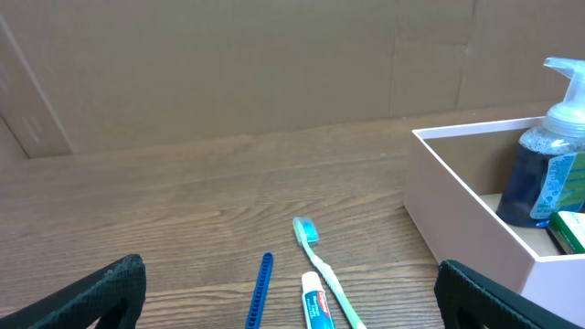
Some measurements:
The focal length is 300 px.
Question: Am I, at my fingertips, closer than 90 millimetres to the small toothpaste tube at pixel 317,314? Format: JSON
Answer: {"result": false}

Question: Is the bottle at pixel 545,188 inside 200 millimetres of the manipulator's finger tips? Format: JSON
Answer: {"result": false}

